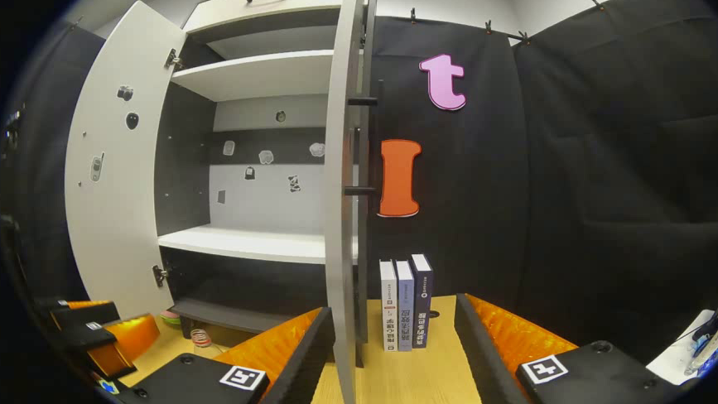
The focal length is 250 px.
The 3D distance between pixel (200,298) and pixel (416,46) comes to 125 centimetres.
The 3D distance between pixel (499,64) and pixel (541,172) comes to 54 centimetres.
The 3D distance between pixel (441,42) and pixel (532,349) comes to 112 centimetres.
In this image, the depth of pixel (583,132) is roughly 52 centimetres.
The distance from the camera to pixel (441,42) is 78 centimetres.
